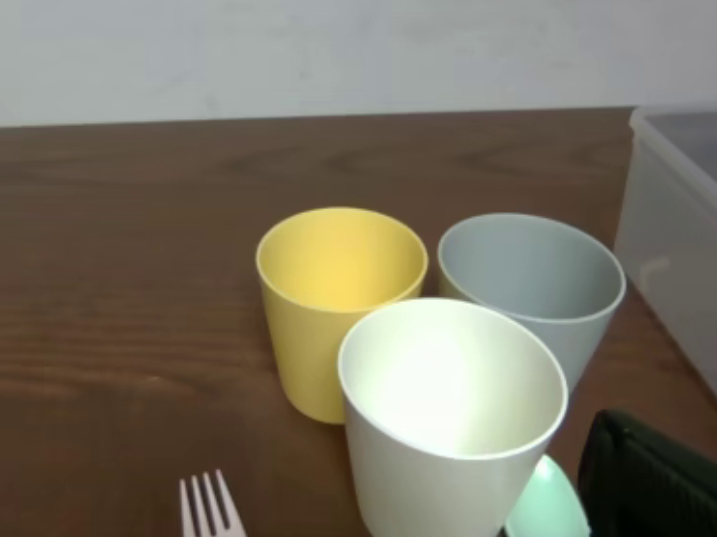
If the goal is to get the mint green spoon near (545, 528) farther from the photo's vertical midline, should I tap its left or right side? left
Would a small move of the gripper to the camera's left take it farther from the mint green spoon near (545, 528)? yes
